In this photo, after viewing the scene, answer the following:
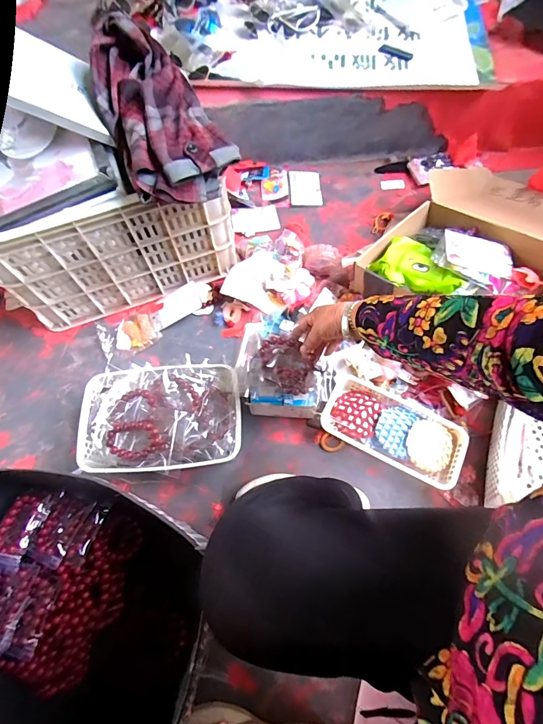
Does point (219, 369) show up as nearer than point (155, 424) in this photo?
No

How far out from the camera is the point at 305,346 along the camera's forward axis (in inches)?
23.64

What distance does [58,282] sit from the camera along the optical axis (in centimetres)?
78.2

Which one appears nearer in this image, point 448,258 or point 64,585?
point 64,585

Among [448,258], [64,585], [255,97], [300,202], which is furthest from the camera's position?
[300,202]

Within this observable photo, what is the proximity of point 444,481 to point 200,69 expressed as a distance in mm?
1171

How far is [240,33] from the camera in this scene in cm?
109.7

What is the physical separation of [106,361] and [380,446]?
0.634m

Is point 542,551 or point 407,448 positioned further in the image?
point 407,448

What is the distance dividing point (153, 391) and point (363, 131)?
91.4 cm

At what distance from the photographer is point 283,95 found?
37.32 inches

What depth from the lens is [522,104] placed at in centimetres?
100.3

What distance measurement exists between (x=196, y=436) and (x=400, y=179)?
37.17 inches

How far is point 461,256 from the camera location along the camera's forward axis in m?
0.773

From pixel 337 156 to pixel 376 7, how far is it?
1.620 ft

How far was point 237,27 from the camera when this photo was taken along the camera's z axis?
1.100 metres

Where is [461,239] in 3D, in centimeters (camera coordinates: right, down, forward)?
(40.3, -26.0, 79.6)

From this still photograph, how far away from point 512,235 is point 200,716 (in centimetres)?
102.0

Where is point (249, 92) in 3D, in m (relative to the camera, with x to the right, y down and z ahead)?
(-0.055, -0.688, 0.950)

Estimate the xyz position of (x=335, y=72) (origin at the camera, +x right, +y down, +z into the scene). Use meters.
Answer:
(0.175, -0.786, 1.013)

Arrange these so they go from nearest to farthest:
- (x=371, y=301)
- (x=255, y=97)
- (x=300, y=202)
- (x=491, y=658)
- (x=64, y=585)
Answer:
(x=491, y=658) < (x=371, y=301) < (x=64, y=585) < (x=255, y=97) < (x=300, y=202)

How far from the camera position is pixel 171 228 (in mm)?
764

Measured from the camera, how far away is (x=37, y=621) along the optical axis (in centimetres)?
61.0
